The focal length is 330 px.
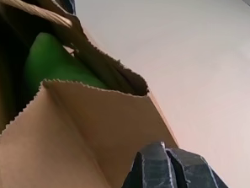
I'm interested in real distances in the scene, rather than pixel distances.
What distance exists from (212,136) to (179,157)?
18.5cm

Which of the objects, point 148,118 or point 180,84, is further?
point 180,84

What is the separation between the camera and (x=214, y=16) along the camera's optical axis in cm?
36.2

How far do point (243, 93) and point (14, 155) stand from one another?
21.0cm

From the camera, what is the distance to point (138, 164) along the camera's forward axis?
0.248ft

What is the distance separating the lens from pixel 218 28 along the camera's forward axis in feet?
1.141

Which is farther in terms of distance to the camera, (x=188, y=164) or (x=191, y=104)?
(x=191, y=104)

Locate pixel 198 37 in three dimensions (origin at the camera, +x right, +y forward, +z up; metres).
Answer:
(0.075, 0.342, 0.057)

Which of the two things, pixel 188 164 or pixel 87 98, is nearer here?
pixel 188 164

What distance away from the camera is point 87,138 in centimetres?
16.8

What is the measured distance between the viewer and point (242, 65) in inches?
12.12

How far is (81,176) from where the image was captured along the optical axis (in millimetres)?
172

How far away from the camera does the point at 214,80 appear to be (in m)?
0.297

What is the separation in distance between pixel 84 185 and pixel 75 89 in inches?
2.33

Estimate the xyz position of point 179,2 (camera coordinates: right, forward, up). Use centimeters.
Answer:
(6.2, 38.7, 10.5)

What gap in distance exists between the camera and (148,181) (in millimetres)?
69

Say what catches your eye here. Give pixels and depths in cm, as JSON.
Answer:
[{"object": "lumpy bright green plush toy", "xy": [56, 64], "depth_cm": 20.2}]
